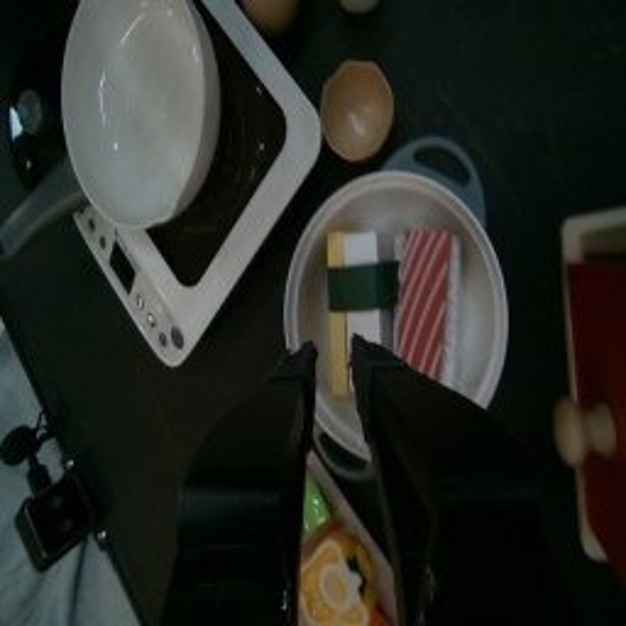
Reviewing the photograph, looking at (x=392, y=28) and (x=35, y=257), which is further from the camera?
(x=35, y=257)

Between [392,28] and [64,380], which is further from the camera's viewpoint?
[64,380]

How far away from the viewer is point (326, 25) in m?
0.279

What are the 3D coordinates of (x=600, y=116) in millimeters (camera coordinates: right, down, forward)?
(170, -87, 226)

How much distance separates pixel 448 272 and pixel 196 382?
214mm

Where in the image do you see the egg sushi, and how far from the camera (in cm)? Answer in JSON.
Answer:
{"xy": [363, 275], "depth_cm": 22.5}

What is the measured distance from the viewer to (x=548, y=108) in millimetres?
235

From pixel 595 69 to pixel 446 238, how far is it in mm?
121

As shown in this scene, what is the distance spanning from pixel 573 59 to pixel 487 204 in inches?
3.10

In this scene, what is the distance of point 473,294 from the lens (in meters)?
0.221

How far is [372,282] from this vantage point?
8.79 inches

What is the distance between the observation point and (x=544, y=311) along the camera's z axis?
23.8 centimetres

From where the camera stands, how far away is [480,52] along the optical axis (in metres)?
0.247

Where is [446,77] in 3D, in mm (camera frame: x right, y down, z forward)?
(87, -116, 253)

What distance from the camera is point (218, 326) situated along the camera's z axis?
0.314 meters

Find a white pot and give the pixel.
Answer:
(480, 245)

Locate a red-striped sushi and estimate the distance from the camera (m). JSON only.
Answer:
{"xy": [429, 284], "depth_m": 0.221}

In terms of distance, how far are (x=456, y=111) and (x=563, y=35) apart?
6.8 cm

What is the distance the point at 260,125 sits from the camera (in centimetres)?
27.5
